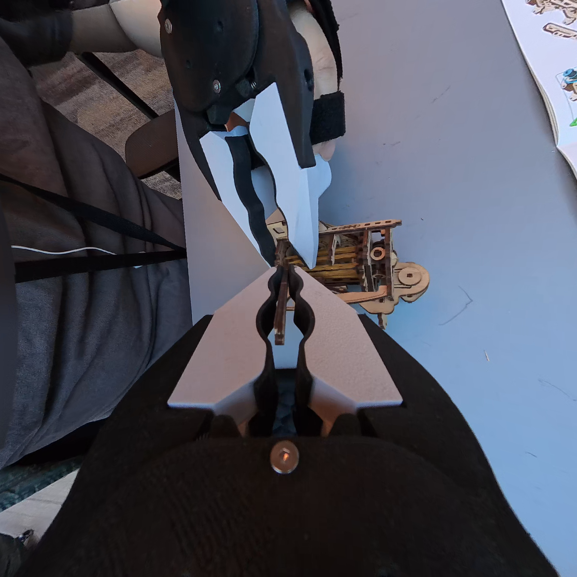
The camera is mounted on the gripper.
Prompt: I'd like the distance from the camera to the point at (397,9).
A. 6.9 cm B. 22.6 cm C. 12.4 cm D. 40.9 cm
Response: B.

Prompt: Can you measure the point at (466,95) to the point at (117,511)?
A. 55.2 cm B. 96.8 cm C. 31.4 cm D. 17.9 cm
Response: C.

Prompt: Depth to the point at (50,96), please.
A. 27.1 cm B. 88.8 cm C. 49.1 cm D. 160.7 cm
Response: D.

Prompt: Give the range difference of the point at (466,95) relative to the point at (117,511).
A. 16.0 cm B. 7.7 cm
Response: A.

